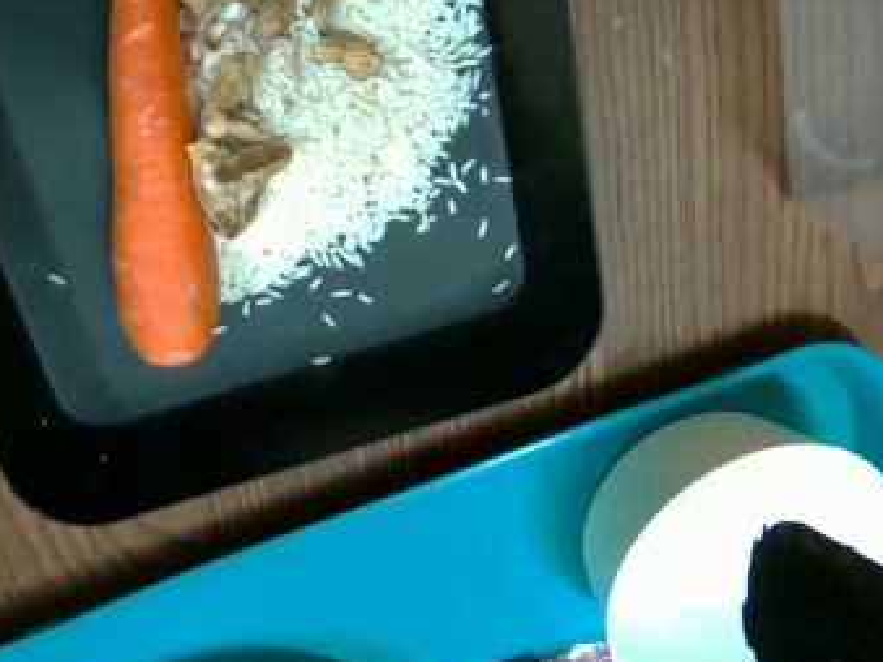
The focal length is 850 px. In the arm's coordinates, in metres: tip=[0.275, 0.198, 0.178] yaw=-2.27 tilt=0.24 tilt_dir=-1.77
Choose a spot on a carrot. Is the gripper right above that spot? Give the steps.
Carrot: at (160, 136)
Going straight down, the gripper lands at: (227, 189)
Gap right in the picture: about -0.018 m
Gap up in the picture: about 0.015 m
Picture right, in the arm's axes = (cos(yaw), sin(yaw)) = (cos(-2.27), sin(-2.27)) = (-0.644, -0.765)
Picture up, in the arm's axes = (-sin(yaw), cos(yaw)) = (0.765, -0.644)
Move = gap right * picture right + gap up * picture up = -0.018 * (-0.644, -0.765) + 0.015 * (0.765, -0.644) = (0.023, 0.004) m
New position = tip + move = (0.275, 0.198) + (0.023, 0.004) = (0.298, 0.202) m
Distance to move = sqrt(0.023^2 + 0.004^2) = 0.023 m
Lined up (within 0.02 m)? 0.023 >= 0.02, so no
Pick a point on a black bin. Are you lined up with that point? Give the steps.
Black bin: at (9, 306)
Going straight down, the gripper lands at: (227, 189)
Gap right in the picture: about -0.067 m
Gap up in the picture: about -0.041 m
Picture right, in the arm's axes = (cos(yaw), sin(yaw)) = (cos(-2.27), sin(-2.27)) = (-0.644, -0.765)
Picture up, in the arm's axes = (-sin(yaw), cos(yaw)) = (0.765, -0.644)
Move = gap right * picture right + gap up * picture up = -0.067 * (-0.644, -0.765) + (-0.041) * (0.765, -0.644) = (0.012, 0.078) m
New position = tip + move = (0.275, 0.198) + (0.012, 0.078) = (0.287, 0.276) m
Distance to move = sqrt(0.012^2 + 0.078^2) = 0.079 m
Lined up (within 0.02 m)? 0.079 >= 0.02, so no
